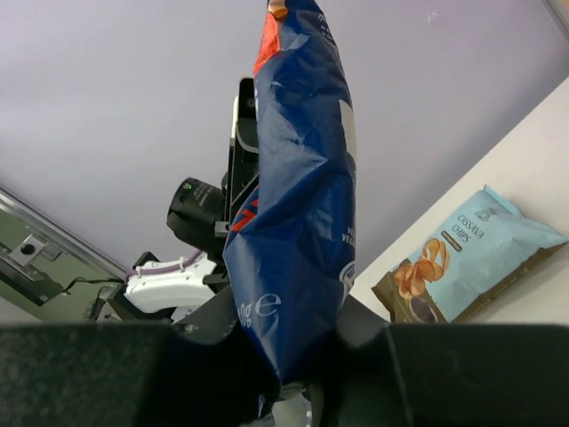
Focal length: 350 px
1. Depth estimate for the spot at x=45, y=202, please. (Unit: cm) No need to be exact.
74 cm
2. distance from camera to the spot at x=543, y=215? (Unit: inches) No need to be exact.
20 in
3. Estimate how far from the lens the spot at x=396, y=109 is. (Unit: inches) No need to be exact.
28 in
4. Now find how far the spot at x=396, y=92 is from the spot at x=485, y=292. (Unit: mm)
434 mm
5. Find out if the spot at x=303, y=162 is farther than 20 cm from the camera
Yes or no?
No
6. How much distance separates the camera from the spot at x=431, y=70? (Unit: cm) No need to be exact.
70 cm
